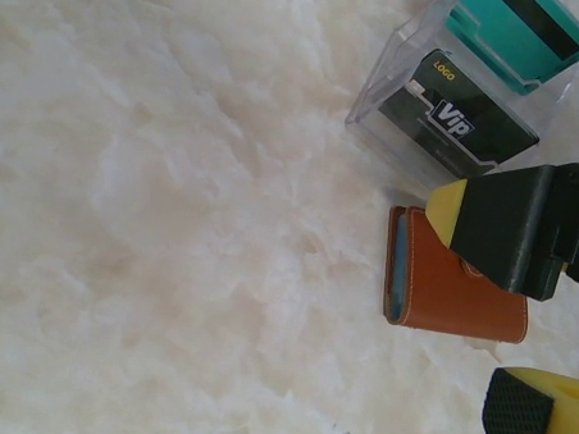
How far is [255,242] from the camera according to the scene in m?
0.29

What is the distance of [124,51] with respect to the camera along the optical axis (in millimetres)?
265

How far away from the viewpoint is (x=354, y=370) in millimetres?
305

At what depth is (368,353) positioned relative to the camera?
0.31 meters

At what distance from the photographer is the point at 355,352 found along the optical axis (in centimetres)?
30.7

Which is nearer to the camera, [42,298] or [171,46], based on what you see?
[42,298]

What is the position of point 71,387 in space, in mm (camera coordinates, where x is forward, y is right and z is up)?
(226, -101, -79)

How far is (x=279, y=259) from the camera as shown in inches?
11.48

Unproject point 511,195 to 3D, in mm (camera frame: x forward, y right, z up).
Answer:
(242, 101, 10)

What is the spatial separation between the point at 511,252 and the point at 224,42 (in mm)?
192

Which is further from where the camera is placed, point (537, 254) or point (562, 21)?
point (562, 21)

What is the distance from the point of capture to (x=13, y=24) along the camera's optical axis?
0.24m

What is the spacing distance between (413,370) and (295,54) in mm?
212

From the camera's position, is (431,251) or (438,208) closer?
(438,208)

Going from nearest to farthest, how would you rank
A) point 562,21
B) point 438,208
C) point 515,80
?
1. point 438,208
2. point 562,21
3. point 515,80

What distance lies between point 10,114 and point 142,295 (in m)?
0.11

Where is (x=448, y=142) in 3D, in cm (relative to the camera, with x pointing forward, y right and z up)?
(34.5, 10.5, 4.9)

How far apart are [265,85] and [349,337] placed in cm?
16.0

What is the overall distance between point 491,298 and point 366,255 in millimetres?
87

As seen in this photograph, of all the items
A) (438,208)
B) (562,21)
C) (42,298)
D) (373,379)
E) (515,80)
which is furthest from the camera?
(515,80)

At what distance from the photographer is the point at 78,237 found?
238 millimetres

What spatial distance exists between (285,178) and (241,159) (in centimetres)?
3.0

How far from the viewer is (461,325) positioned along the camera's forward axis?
1.069 feet
